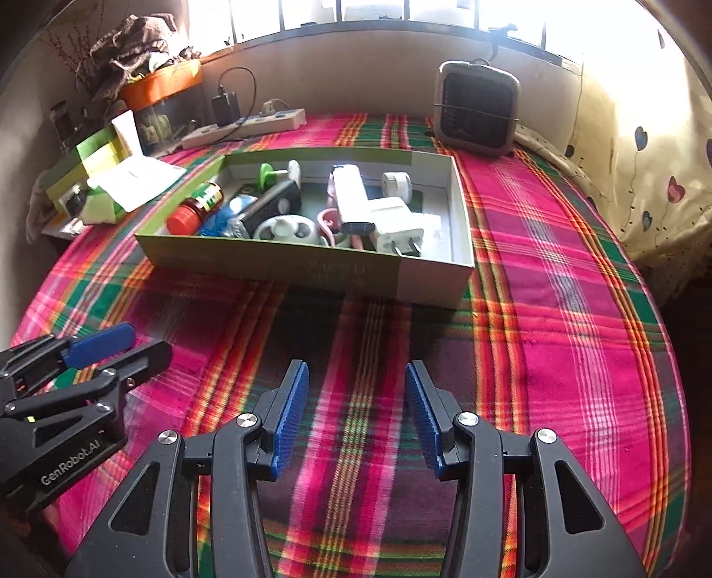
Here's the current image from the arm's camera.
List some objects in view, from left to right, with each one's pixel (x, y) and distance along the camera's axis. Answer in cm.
red-capped bottle: [188, 218], 18.8 cm
blue plastic package: [215, 226], 19.2 cm
black power adapter: [225, 105], 38.1 cm
green plastic object: [267, 175], 21.8 cm
white power adapter: [269, 109], 40.9 cm
white power strip: [283, 121], 39.0 cm
white plastic device: [288, 228], 16.9 cm
white plastic device: [345, 185], 18.3 cm
white power adapter: [398, 231], 16.6 cm
green cardboard box: [440, 278], 13.5 cm
small space heater: [477, 102], 26.2 cm

